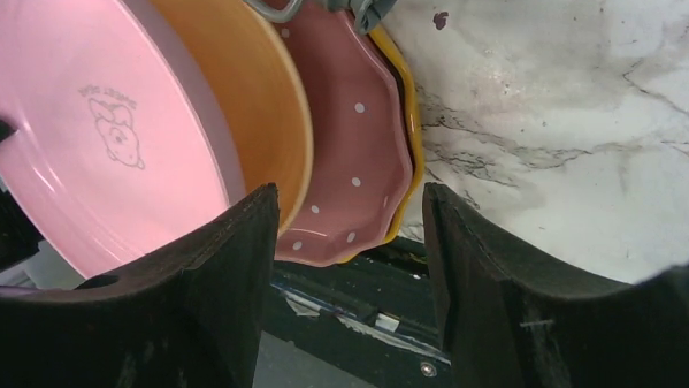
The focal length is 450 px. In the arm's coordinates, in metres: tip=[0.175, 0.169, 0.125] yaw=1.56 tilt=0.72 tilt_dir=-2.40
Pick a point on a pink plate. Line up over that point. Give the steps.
Pink plate: at (117, 162)
Spot straight below the gripper: (470, 104)
Error right in the image ≈ -0.156 m
Error up in the image ≈ -0.026 m
Image right, in the arm's axes = (cos(yaw), sin(yaw)) = (cos(1.56), sin(1.56)) = (0.011, 1.000)
Image up, in the arm's axes = (-sin(yaw), cos(yaw)) = (-1.000, 0.011)
Move = error right × image right + error up × image up = -0.156 × (0.011, 1.000) + (-0.026) × (-1.000, 0.011) = (0.024, -0.156) m
Goal = tip + move = (0.175, 0.169) + (0.024, -0.156) = (0.199, 0.013) m
Length of the move = √(0.024² + (-0.156)²) = 0.158 m
Lined up before the move (within 0.02 m)? 0.158 ≥ 0.02, so no
